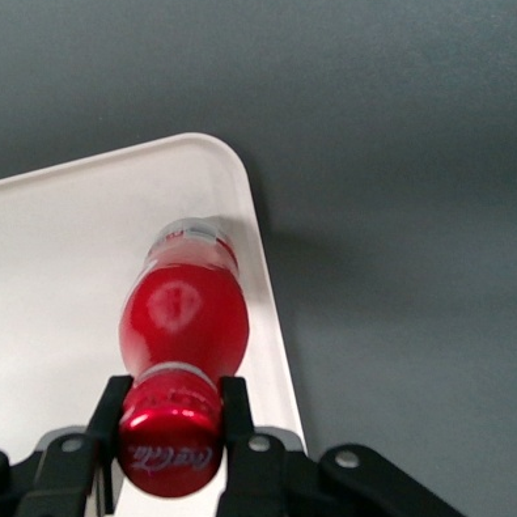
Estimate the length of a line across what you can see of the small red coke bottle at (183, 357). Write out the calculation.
True size ≈ 4.2 cm
Endpoints: (123, 357), (241, 357)
Size in pixels = 241 − 123 = 118 px
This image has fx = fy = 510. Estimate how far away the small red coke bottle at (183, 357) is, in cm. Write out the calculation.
Distance = focal length × true size / size in pixels = 510 × 4.2 / 118 = 18.2 cm
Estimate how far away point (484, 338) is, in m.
0.30
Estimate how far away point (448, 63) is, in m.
0.29
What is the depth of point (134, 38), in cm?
31.2
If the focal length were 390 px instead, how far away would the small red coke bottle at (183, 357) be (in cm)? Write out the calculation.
Distance = focal length × true size / size in pixels = 390 × 4.2 / 118 = 13.9 cm
